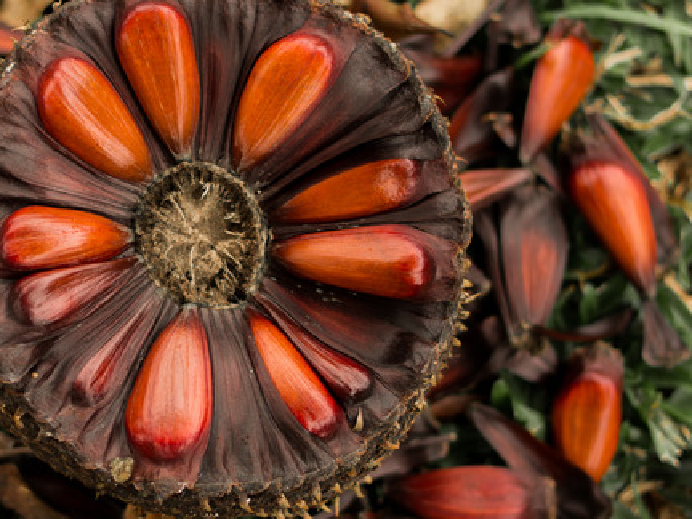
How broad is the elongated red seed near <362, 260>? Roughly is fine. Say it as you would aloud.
Two centimetres
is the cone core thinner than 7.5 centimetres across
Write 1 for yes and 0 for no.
1
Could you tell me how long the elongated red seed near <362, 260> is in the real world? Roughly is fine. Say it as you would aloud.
Five centimetres
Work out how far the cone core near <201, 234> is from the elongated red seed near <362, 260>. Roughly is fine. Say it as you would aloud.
Five centimetres
